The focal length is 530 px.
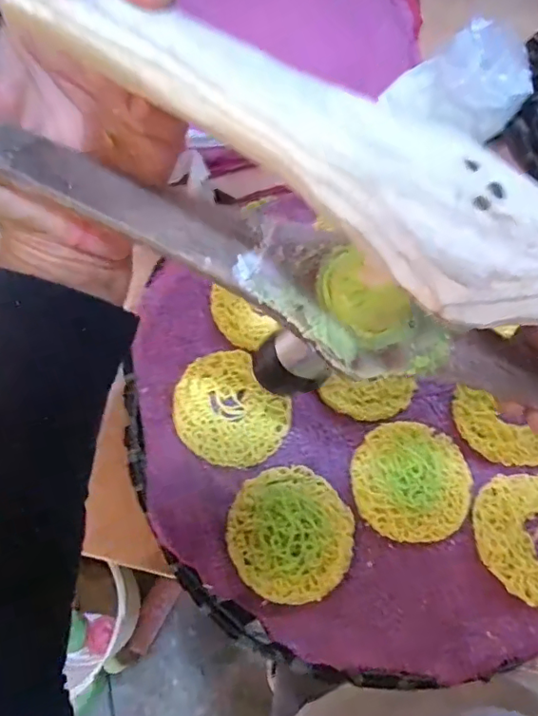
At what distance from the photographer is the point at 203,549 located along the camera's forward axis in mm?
328

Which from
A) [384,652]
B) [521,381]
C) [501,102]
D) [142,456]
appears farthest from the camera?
[501,102]

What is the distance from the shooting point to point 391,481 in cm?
34.7

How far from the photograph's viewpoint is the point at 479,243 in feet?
0.520

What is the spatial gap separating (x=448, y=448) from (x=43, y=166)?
295mm

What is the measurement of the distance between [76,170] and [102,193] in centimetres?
1.3

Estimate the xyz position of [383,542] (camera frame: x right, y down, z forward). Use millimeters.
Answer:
(73, 118, 340)

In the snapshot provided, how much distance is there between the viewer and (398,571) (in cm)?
33.3

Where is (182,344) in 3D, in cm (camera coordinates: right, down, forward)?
(-6.3, -1.0, 38.8)

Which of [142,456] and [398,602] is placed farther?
[142,456]

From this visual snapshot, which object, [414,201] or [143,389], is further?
[143,389]

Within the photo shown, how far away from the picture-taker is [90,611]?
913 millimetres

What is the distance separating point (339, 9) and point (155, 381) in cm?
49.4

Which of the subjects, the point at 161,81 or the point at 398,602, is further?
the point at 398,602

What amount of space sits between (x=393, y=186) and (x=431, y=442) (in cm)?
24.2

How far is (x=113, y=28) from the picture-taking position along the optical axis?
0.144m

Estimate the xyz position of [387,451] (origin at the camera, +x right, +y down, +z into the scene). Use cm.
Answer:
(7.9, 6.3, 35.6)

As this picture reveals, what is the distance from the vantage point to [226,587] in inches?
12.61

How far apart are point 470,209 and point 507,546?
0.824ft

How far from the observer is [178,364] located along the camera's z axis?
1.266 ft

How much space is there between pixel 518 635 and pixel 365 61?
1.793ft

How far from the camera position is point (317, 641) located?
0.307 m

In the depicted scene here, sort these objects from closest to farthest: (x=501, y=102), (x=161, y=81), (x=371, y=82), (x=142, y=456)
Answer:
(x=161, y=81), (x=142, y=456), (x=501, y=102), (x=371, y=82)
